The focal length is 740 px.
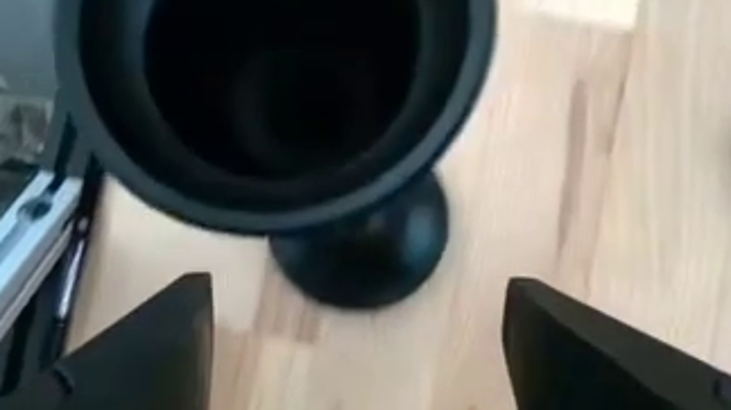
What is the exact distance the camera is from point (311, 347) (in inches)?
10.88

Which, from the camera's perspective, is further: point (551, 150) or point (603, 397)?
point (551, 150)

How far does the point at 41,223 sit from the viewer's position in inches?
10.59

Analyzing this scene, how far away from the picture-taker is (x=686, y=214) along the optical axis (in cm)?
27.7

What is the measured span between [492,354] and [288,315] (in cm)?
7.6

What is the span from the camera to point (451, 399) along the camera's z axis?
273 millimetres

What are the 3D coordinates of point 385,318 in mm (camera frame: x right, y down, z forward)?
(7, 42, 276)

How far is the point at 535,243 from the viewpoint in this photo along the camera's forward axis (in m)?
0.278

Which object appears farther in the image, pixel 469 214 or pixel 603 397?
pixel 469 214

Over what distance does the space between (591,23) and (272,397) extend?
0.186 meters

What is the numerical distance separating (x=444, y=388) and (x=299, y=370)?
0.054 metres

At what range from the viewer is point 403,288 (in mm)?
268

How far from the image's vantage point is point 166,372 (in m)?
0.077

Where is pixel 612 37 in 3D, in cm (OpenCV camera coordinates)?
(9.2, -6.3, 28.3)

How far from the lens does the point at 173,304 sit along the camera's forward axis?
9.2cm

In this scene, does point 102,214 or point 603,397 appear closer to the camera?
point 603,397

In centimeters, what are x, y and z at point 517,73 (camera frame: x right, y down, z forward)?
(5.7, -5.0, 28.3)

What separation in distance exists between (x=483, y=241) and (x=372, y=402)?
0.072 metres

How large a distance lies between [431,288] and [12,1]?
1051mm

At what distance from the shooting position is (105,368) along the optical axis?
72mm

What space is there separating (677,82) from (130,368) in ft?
0.848
